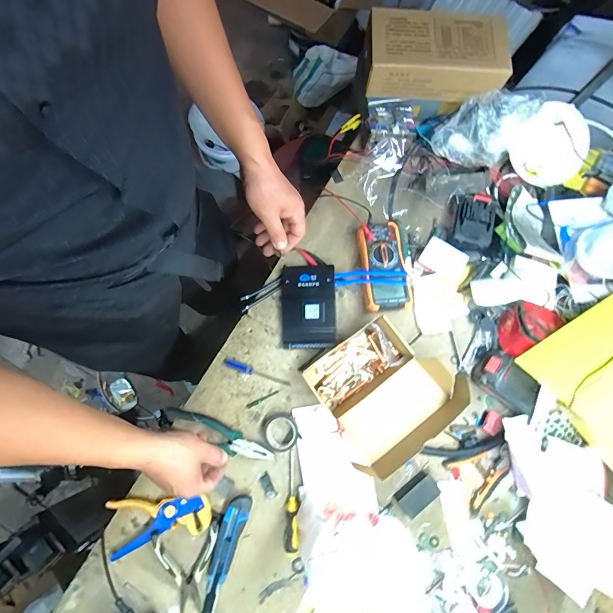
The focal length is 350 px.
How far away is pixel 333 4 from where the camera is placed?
1.21m

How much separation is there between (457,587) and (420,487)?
0.16m

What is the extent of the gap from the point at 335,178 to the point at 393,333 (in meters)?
0.36

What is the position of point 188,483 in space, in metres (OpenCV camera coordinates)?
(-0.161, 0.242, 0.477)

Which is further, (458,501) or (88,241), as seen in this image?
(458,501)

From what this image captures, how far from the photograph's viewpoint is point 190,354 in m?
1.27

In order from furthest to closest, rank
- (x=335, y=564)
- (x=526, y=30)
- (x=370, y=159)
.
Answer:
1. (x=526, y=30)
2. (x=370, y=159)
3. (x=335, y=564)

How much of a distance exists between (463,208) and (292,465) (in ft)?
1.91

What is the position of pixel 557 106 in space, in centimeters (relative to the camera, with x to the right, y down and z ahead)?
(50.4, -40.2, 69.9)

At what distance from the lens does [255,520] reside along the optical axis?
0.60 meters

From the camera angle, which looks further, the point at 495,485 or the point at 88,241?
the point at 495,485

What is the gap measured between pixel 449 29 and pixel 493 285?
0.49m

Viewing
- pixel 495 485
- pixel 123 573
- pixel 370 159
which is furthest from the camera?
pixel 370 159

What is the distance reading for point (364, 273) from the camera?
65.9 cm

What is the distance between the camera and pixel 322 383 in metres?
0.64

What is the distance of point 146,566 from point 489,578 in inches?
22.56

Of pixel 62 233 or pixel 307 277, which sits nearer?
pixel 62 233

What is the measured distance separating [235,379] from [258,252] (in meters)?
0.85

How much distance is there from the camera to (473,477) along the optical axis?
0.62m

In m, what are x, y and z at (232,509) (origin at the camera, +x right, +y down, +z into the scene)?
(-0.122, 0.336, 0.576)

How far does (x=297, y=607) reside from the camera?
1.869ft

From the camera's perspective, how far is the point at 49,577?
1.09 m

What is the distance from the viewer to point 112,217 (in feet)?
1.04
